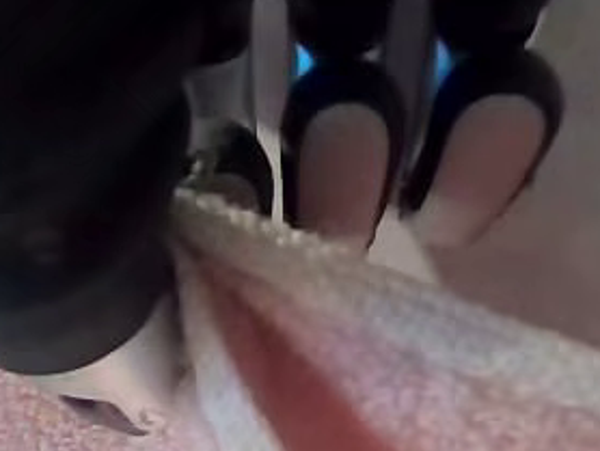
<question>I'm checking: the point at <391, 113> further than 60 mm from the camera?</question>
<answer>Yep</answer>
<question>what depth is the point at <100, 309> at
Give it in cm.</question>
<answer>7.4 cm</answer>
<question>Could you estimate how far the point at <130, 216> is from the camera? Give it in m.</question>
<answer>0.067 m</answer>
